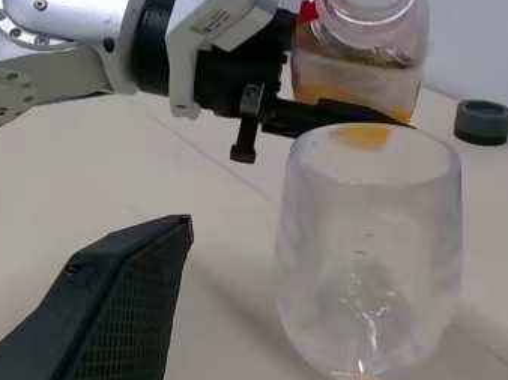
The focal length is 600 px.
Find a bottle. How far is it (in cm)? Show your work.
Position in the image: (359, 50)
Edge pixels: (301, 13), (427, 39)
Size in the image = √((427 - 301)² + (39 - 13)²) = 129 px
Actual size ≈ 5.6 cm
Distance = focal length × actual size / size in the image = 600 × 5.6 / 129 = 26.0 cm
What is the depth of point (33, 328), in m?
0.065
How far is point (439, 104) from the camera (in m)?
0.743
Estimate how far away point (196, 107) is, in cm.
28.7
